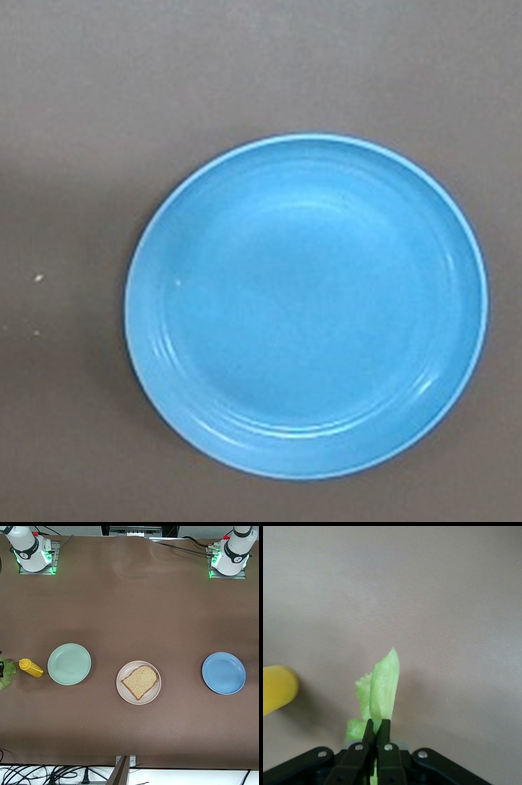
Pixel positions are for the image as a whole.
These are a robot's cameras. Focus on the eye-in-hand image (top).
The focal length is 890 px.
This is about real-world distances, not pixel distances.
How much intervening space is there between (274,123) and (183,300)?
0.364 ft

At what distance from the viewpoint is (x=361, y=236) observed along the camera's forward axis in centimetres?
51.2

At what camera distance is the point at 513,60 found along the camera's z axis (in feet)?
1.67

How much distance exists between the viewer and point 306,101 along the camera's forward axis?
0.50 meters

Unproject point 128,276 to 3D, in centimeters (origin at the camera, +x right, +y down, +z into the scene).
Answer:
(-7.4, 0.9, 48.8)

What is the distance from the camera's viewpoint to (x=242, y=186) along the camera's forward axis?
0.50 meters

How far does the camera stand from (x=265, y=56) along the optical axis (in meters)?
0.49

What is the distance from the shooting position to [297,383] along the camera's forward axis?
527mm

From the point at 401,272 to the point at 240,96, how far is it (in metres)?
0.13

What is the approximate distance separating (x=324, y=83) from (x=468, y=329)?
0.16 metres

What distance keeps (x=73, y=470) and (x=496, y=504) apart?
0.846 ft

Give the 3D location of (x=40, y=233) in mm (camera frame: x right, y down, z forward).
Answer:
(-127, -16, 497)

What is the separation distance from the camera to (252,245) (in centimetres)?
50.7

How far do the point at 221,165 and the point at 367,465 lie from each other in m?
0.19

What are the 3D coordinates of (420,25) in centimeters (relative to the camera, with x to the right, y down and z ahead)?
(8.4, -12.7, 50.0)

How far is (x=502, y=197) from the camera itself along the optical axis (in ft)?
1.72

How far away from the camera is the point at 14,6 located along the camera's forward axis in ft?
1.54

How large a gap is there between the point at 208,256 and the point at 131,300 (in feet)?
0.17
